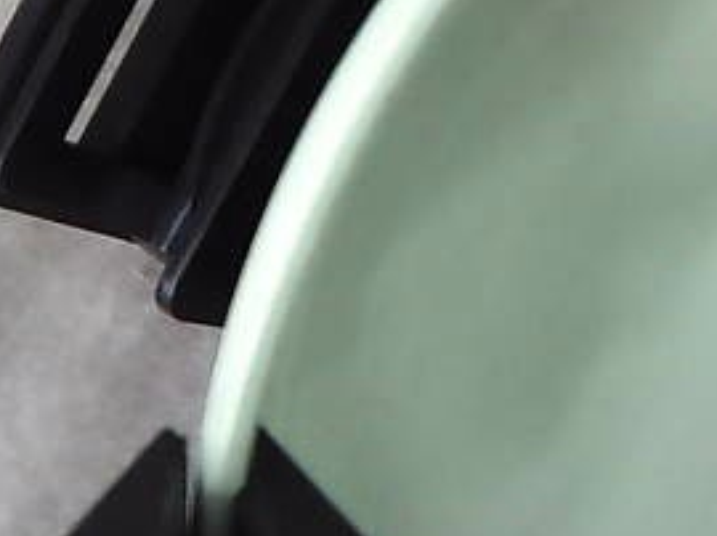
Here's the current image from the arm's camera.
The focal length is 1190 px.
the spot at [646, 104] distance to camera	14.9 centimeters
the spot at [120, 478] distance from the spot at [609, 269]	7.6 centimeters
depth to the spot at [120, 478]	10.8 centimeters
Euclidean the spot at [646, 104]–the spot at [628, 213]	1.5 centimeters
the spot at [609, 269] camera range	15.9 centimeters
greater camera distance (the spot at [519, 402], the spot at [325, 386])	the spot at [519, 402]
